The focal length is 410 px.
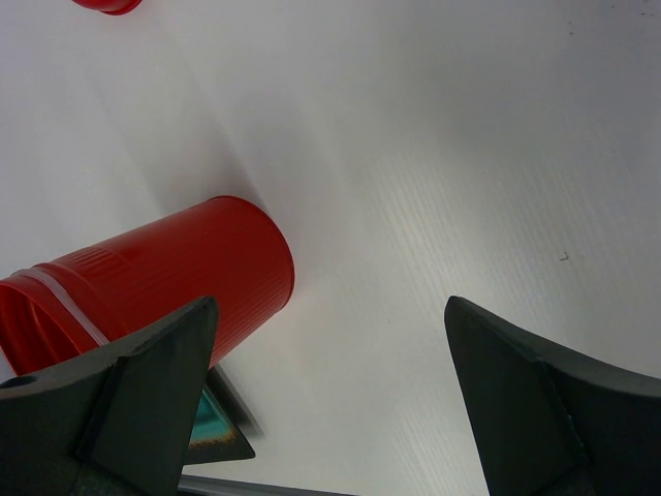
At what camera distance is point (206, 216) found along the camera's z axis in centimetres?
27.2

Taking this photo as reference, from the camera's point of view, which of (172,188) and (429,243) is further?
(172,188)

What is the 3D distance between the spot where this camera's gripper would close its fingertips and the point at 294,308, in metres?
0.174

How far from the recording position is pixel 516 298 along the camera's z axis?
0.229 meters

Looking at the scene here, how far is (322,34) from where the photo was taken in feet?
0.735

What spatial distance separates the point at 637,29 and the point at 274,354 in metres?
0.316

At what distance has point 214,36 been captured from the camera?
0.259m

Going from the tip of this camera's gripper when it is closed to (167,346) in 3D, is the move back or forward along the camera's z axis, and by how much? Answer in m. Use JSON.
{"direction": "back", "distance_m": 0.044}

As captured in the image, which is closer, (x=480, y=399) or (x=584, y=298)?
(x=480, y=399)

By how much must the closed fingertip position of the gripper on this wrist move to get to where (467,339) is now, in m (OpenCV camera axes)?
(0.043, 0.008, -0.024)

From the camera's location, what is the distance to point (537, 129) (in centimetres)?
19.2

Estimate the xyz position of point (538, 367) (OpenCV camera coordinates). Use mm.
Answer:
(42, 24, 82)

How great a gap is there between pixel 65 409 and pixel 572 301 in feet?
0.746

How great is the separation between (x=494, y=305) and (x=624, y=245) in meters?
0.073

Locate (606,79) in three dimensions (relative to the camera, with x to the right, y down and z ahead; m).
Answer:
(0.117, -0.075, 0.172)

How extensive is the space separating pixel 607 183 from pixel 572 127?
3.1 cm

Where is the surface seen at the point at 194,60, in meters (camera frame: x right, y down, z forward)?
(-0.095, -0.131, 0.273)

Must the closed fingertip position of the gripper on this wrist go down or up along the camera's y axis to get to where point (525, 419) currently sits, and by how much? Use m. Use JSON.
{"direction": "down", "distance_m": 0.017}

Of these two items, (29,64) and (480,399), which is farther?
(29,64)

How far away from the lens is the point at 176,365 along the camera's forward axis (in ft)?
0.363

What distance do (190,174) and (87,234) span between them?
0.631 feet

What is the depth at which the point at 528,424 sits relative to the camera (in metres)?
0.087

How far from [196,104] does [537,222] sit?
0.236 m

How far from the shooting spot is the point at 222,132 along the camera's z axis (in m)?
0.286

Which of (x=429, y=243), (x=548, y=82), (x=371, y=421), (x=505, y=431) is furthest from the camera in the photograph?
(x=371, y=421)

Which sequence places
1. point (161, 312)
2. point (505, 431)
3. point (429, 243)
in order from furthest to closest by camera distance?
1. point (429, 243)
2. point (161, 312)
3. point (505, 431)

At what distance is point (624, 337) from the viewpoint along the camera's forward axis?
0.687 feet
